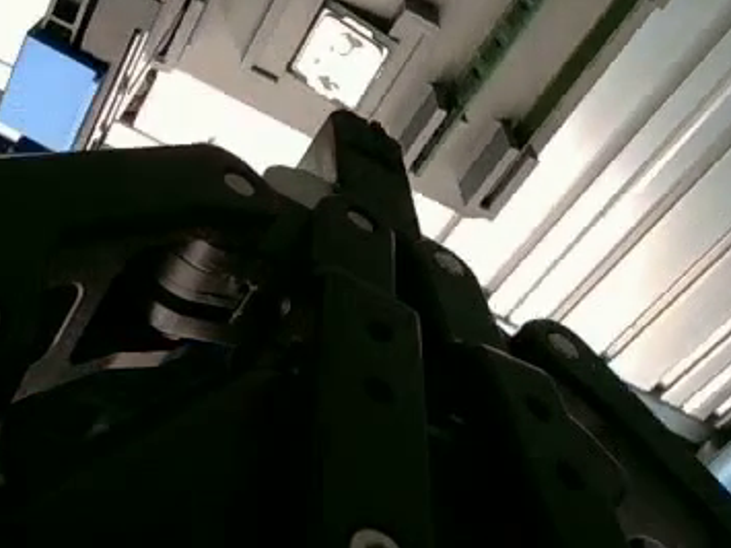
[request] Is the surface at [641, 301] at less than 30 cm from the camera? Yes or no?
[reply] No.
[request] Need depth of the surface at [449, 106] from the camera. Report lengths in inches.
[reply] Its depth is about 13.4 in.
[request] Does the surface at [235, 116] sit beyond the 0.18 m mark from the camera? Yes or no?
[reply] Yes.
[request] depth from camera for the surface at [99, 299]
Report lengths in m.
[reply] Maybe 0.100 m.
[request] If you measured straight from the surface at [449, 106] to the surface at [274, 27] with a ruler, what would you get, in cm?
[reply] It comes to 8.0 cm.
